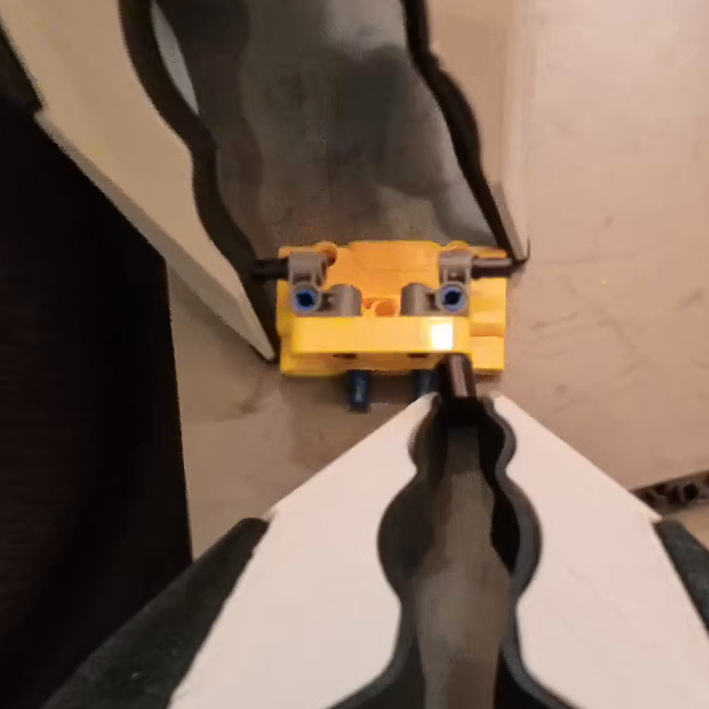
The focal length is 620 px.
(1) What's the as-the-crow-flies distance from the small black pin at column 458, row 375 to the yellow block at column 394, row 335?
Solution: Around 0.017 m
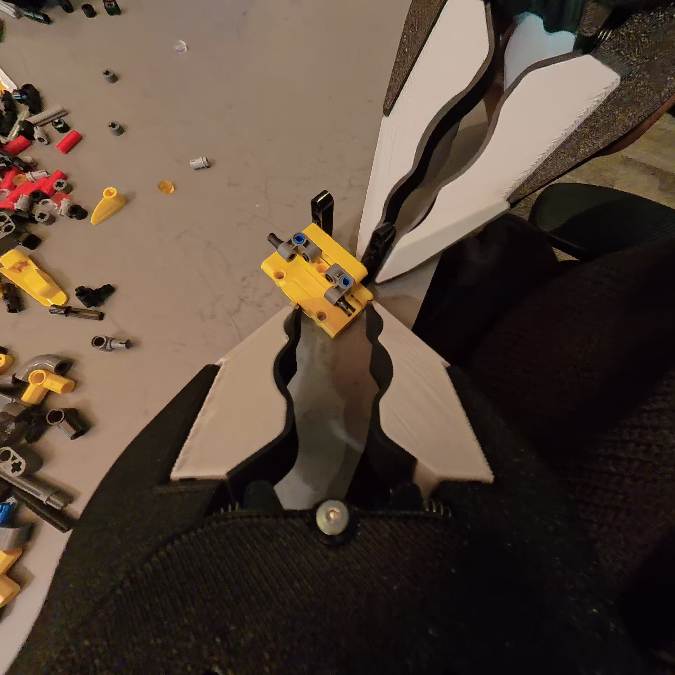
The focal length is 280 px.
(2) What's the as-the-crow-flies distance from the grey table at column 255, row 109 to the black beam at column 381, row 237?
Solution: Around 0.144 m
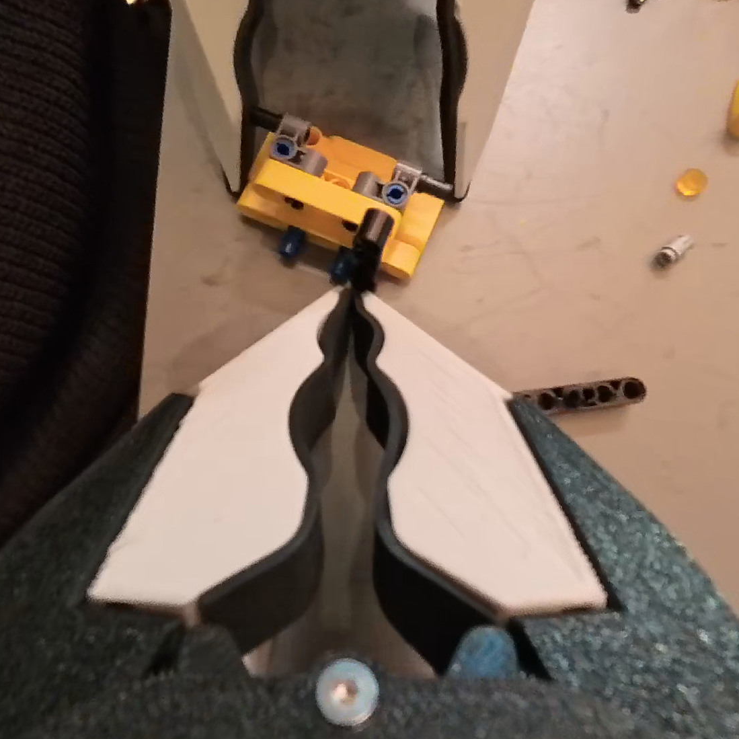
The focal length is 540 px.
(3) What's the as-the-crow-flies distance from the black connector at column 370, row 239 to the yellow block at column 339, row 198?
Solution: Around 0.016 m
